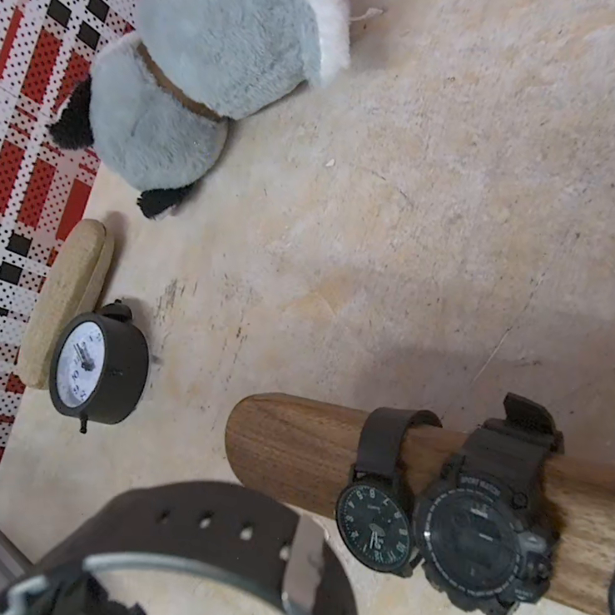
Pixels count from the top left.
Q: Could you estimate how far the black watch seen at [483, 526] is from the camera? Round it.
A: 0.21 m.
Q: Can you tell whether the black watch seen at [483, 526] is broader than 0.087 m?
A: No.
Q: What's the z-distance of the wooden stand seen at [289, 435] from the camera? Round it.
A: 0.28 m.
